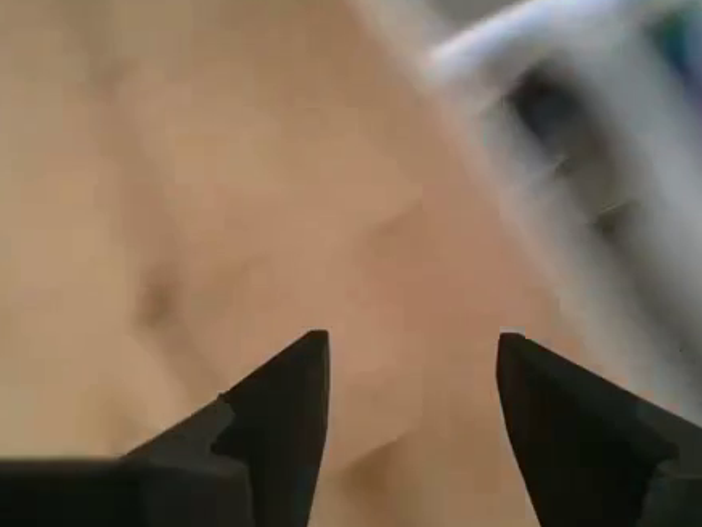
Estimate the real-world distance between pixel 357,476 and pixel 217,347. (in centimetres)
about 7.8 centimeters
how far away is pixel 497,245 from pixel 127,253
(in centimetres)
about 16.5 centimeters
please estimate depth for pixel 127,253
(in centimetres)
about 23.9 centimeters
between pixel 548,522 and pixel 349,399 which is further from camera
pixel 349,399
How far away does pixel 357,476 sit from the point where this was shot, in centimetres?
about 20.6 centimeters
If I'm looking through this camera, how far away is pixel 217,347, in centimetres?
about 22.4 centimeters
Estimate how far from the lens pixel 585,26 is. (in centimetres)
about 20.4 centimeters
